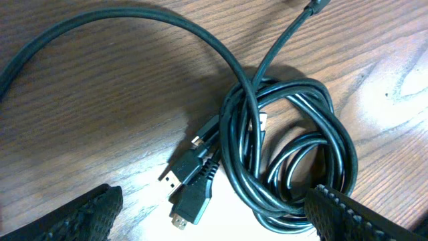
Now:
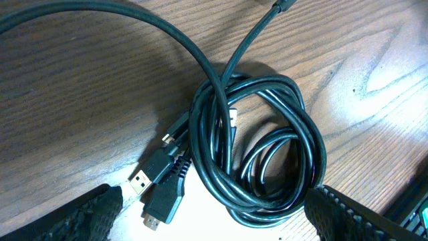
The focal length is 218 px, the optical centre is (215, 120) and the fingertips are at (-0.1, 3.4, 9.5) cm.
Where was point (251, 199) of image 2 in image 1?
[278, 204]
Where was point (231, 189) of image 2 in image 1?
[259, 193]
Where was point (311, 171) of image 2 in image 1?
[341, 178]
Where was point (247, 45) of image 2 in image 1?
[278, 48]
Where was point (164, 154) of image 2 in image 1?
[193, 156]
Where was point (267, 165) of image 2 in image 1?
[293, 170]
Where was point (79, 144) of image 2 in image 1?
[114, 144]
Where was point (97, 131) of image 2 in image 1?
[130, 132]
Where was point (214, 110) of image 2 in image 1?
[244, 114]
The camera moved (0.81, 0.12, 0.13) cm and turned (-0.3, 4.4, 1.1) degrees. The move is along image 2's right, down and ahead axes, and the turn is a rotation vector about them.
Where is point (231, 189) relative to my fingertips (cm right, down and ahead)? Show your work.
Same point in image 1: (259, 193)
Lens distortion: small
Corrected for the turn = (259, 193) rotated by (0.3, -4.4, -1.1) degrees = (243, 190)
Disparity in x = 243 − 231 = 12 px
Pixels from centre = 243 − 215 = 28 px
Depth = (focal length × move right − pixels from centre × move ahead) / disparity = (218 × 0.81 − 28 × 0.13) / 12 = (176.58 − 3.64) / 12 = 172.94 / 12 = 14.4 cm
Right of the camera = (x − centre x) × depth / focal length = (231 − 215) × 14.4 / 218 = 1.1 cm
Down from the camera = (y − centre y) × depth / focal length = (189 − 120) × 14.4 / 218 = 4.6 cm
Offset = (right, down, depth) − fingertips = (1.1, 4.6, 14.4) − (-0.1, 3.4, 9.5) = (1.2, 1.2, 4.9) cm
Between the fingers? no
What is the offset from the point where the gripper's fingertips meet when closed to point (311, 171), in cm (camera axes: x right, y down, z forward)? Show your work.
Same point in image 1: (341, 178)
Lens distortion: small
Corrected for the turn = (341, 178) rotated by (0.3, -4.4, -1.1) degrees = (320, 172)
Disparity in x = 320 − 311 = 9 px, too small to triangulate
Depth by eye ≈ 17.3 cm
Right of the camera = (x − centre x) × depth / focal length = (311 − 215) × 17.3 / 218 = 7.6 cm
Down from the camera = (y − centre y) × depth / focal length = (171 − 120) × 17.3 / 218 = 4.0 cm
Offset = (right, down, depth) − fingertips = (7.6, 4.0, 17.3) − (-0.1, 3.4, 9.5) = (7.7, 0.6, 7.8) cm
Between the fingers? no
